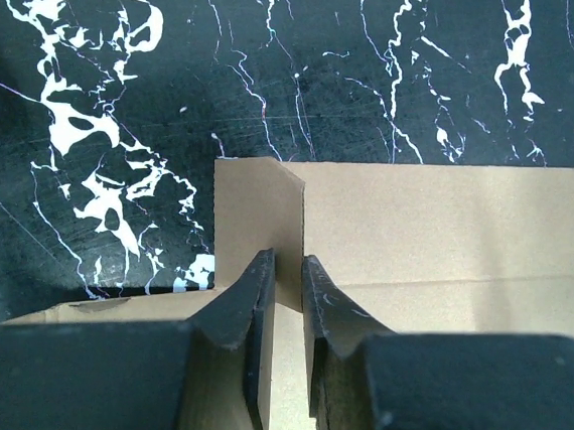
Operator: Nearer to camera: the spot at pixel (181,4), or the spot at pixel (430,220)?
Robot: the spot at pixel (181,4)
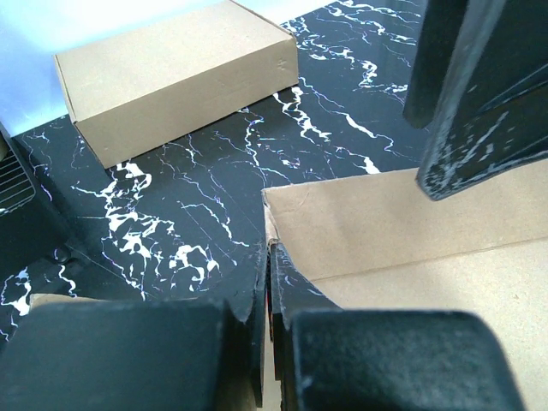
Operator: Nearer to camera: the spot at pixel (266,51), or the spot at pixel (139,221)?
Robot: the spot at pixel (139,221)
